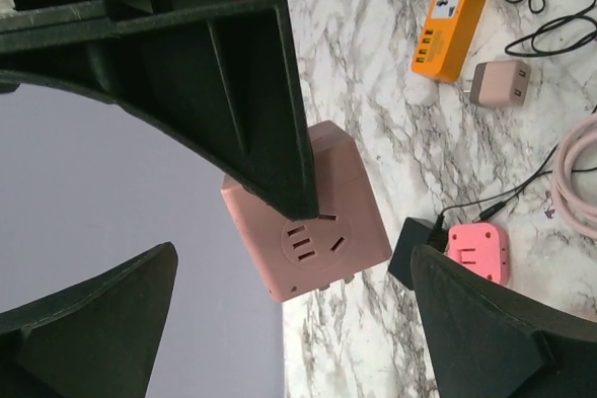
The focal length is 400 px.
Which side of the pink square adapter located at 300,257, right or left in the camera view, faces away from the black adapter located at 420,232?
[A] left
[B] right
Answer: A
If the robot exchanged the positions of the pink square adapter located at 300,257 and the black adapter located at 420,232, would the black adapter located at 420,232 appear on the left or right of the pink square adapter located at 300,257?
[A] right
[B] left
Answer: B
